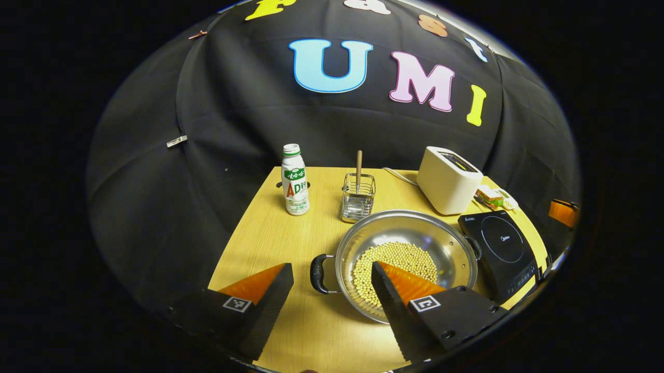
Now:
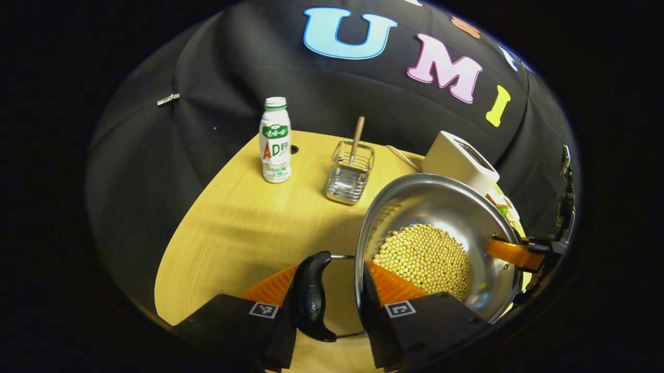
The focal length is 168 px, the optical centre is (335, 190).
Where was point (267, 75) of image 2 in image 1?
[269, 116]
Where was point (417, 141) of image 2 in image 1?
[410, 157]
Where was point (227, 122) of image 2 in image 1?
[238, 162]
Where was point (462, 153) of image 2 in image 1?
[446, 163]
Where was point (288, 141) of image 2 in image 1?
[305, 180]
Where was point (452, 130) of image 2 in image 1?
[437, 142]
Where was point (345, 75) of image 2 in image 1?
[336, 110]
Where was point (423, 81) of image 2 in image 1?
[405, 101]
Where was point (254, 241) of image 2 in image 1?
[293, 262]
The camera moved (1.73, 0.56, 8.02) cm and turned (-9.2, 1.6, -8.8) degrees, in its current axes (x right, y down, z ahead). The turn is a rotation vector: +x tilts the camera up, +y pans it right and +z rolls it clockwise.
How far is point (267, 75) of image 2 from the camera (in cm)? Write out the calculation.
Match in image 1: (269, 116)
Lens distortion: too large to triangulate
Estimated depth ≈ 41.0 cm
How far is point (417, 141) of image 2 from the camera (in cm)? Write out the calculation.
Match in image 1: (410, 157)
Lens distortion: too large to triangulate
Estimated depth ≈ 65.7 cm
